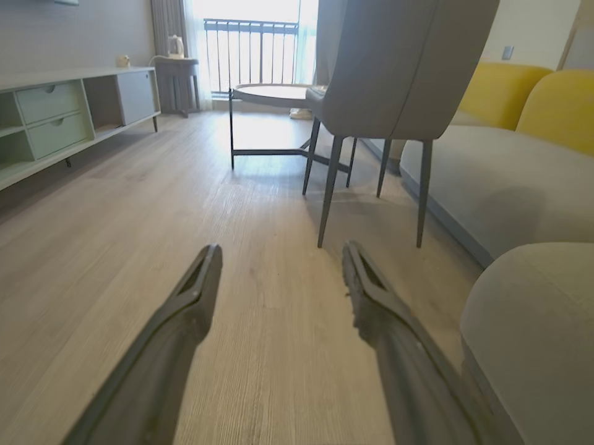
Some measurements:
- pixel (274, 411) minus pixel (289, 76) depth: -117 inches
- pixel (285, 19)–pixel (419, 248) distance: 127 inches
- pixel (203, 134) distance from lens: 97 inches
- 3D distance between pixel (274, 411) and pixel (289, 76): 144 inches
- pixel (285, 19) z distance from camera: 128 inches
